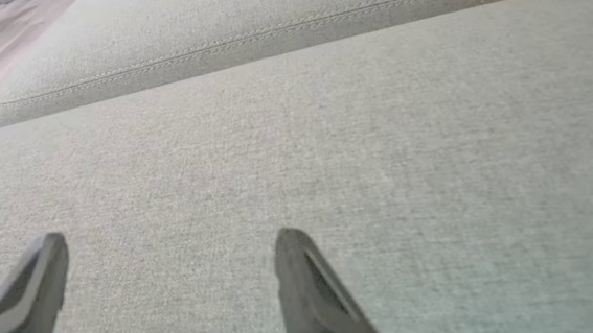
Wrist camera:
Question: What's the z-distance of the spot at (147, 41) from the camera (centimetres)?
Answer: 51.9 centimetres

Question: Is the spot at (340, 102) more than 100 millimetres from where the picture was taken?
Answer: yes

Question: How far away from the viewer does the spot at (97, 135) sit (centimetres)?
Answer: 27.0 centimetres

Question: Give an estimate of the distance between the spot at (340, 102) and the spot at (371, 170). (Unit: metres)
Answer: 0.057 metres

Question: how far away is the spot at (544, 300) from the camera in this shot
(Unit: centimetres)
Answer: 13.1 centimetres

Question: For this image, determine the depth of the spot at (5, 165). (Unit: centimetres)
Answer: 26.3 centimetres

